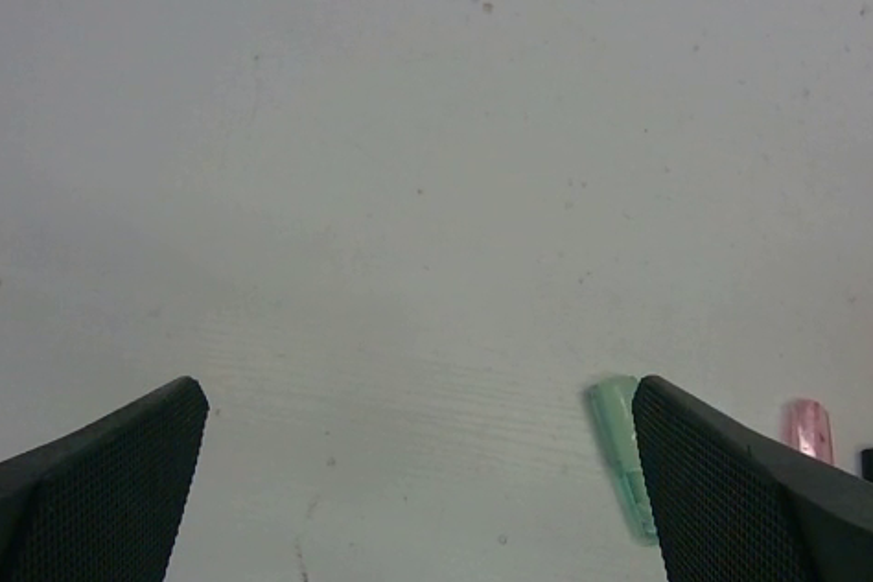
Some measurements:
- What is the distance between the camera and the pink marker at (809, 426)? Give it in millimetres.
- 379 millimeters.
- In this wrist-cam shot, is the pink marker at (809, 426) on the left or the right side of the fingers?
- Right.
